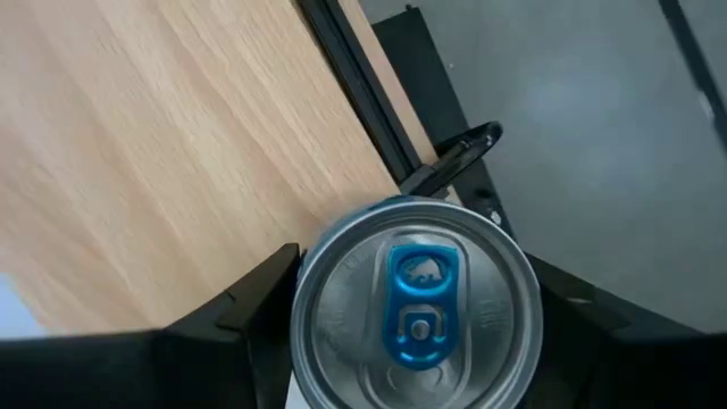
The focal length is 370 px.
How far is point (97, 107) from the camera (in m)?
0.185
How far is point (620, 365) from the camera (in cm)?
5.6
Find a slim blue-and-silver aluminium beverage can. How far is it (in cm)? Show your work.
Pixel: (417, 322)
Edge pixels: (294, 303), (539, 301)
Size in pixels = sqrt((539 - 294)**2 + (303 - 301)**2) = 245 px
Real size ~ 5.0 cm
Distance from the camera = focal length * real size / size in pixels = 370 * 5.0 / 245 = 7.6 cm
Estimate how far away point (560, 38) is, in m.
1.099
